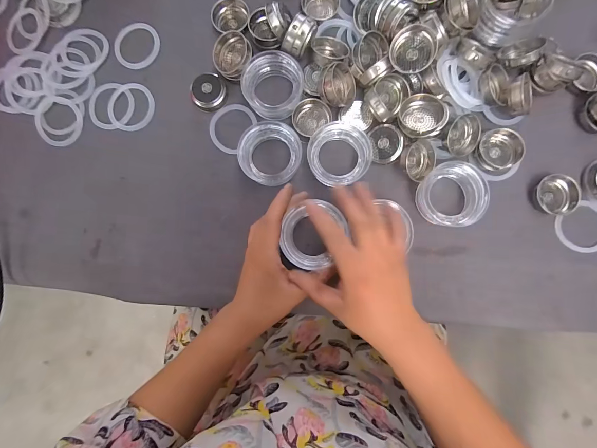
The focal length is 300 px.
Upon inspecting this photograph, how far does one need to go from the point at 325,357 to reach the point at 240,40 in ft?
1.377

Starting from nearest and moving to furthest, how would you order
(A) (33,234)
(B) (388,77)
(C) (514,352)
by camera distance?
1. (B) (388,77)
2. (A) (33,234)
3. (C) (514,352)

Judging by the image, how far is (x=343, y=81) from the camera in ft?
1.114

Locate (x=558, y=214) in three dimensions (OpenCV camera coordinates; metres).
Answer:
(0.292, -0.011, 0.332)

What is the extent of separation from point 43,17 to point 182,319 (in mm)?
451

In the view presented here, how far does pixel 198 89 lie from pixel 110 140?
0.402ft

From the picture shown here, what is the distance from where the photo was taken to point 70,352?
42.22 inches

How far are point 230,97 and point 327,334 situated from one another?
14.14 inches

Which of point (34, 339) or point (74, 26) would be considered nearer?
point (74, 26)

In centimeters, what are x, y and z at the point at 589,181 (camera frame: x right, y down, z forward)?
(32.6, -4.8, 33.2)

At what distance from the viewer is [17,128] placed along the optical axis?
14.40 inches

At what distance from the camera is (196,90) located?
0.344 meters

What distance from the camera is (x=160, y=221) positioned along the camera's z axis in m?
0.365

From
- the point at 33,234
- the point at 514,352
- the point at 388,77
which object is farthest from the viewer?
the point at 514,352

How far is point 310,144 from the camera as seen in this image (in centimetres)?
32.5

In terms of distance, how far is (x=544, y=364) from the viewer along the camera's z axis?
0.972 m

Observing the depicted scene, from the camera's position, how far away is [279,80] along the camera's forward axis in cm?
34.9

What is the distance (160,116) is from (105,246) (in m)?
0.168

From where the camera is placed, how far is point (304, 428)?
0.259 meters

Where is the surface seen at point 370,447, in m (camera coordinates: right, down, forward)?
(0.059, 0.183, 0.243)

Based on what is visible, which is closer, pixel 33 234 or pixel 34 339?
pixel 33 234

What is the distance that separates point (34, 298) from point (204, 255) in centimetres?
95.8

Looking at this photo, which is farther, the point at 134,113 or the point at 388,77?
the point at 134,113
